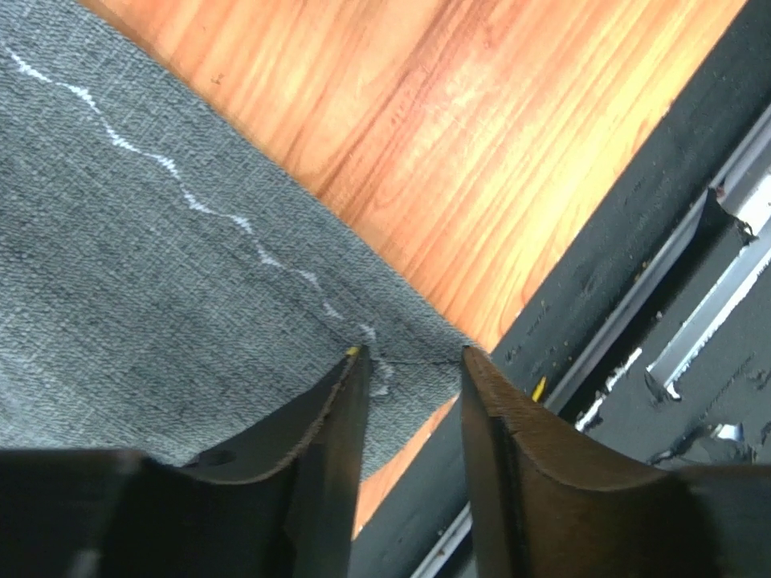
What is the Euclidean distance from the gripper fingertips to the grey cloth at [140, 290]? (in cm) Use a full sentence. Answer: From the fingertips, the distance to the grey cloth comes to 7.6 centimeters.
